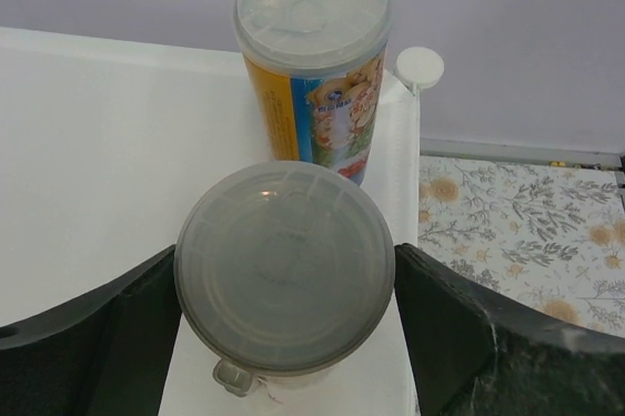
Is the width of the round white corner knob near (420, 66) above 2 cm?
yes

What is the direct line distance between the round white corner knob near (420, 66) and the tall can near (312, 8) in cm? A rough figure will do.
about 18 cm

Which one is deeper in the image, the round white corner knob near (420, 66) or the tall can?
the round white corner knob

